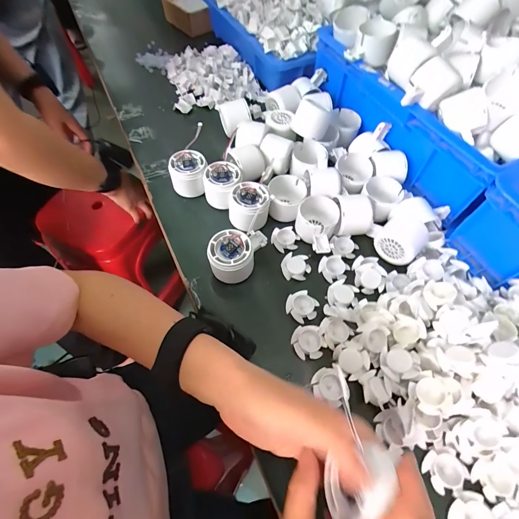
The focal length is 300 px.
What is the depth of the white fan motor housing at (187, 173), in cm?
47.7
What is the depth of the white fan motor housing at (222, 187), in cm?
46.3
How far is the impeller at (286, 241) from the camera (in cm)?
44.7
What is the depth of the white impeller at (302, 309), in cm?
38.9
